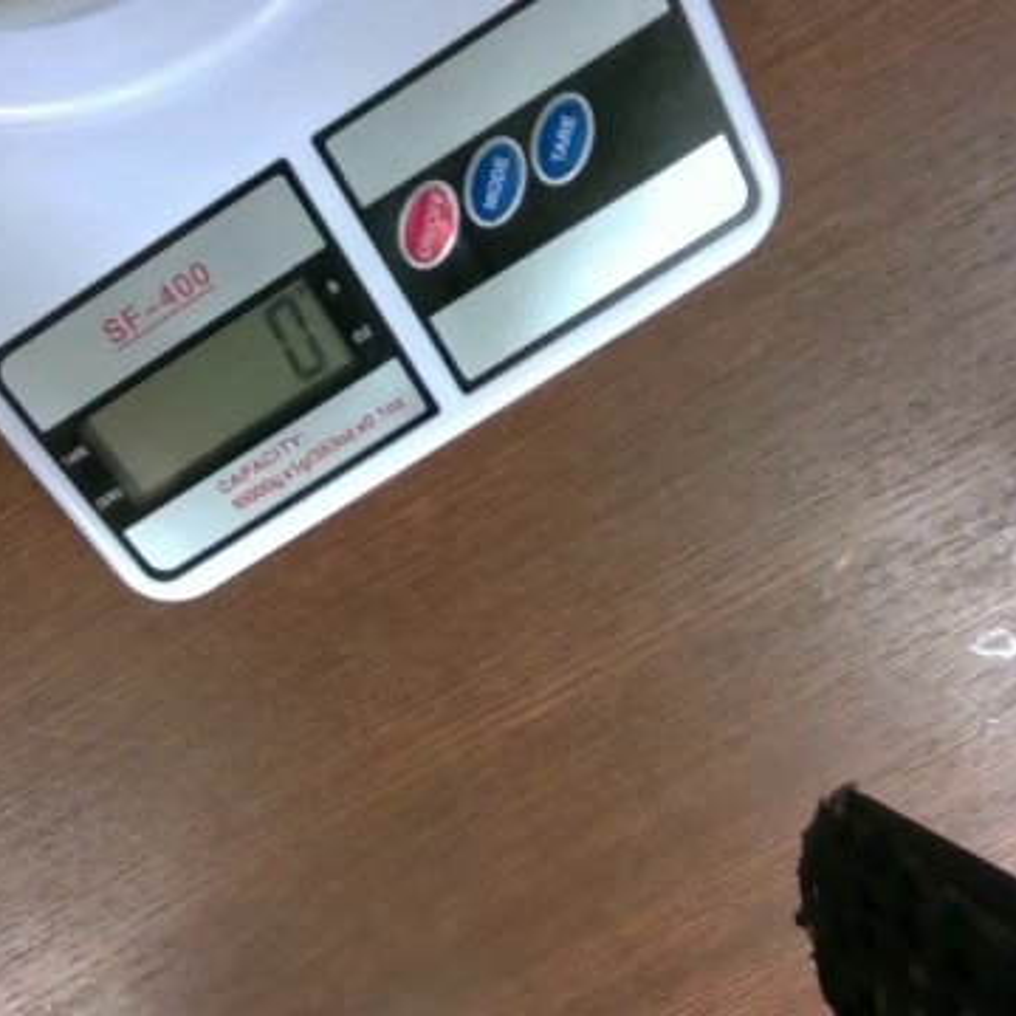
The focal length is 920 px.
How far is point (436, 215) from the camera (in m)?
0.171
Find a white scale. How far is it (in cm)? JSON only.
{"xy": [255, 227], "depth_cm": 16.8}
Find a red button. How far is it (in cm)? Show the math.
Location: (430, 210)
Edges: (428, 182), (428, 266)
Size in pixels = 266 - 182 = 84 px
Actual size ≈ 1.5 cm
Depth = focal length * actual size / size in pixels = 920 * 1.5 / 84 = 16.4 cm
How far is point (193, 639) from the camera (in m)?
0.208
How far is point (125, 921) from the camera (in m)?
0.225
